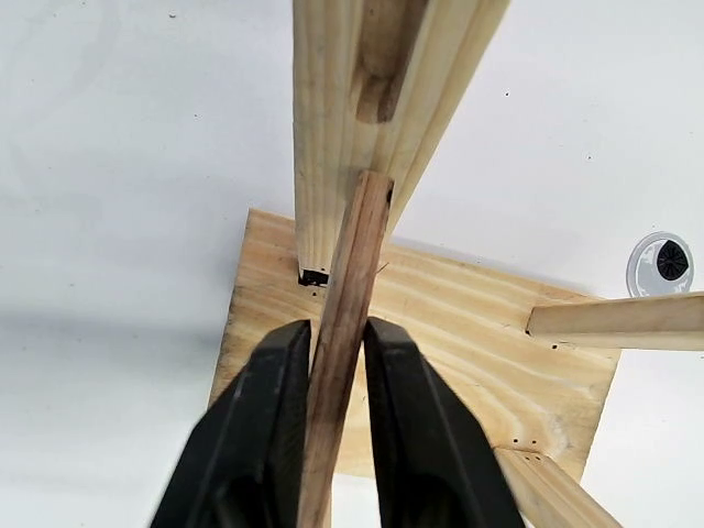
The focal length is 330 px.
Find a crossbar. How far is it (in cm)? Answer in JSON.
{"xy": [350, 253], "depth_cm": 9.2}
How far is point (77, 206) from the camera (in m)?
0.187
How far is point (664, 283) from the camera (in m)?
0.240
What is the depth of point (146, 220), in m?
0.192
